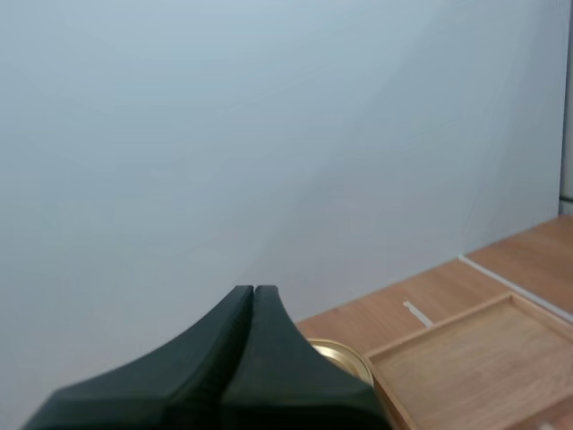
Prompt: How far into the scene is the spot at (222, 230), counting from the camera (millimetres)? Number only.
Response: 519

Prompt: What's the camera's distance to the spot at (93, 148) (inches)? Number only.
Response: 17.1

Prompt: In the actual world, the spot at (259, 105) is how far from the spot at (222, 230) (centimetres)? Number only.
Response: 18.8

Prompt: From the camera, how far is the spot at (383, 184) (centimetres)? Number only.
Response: 57.8

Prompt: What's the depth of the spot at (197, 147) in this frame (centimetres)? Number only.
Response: 47.1

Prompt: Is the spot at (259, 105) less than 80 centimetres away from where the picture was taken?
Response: yes

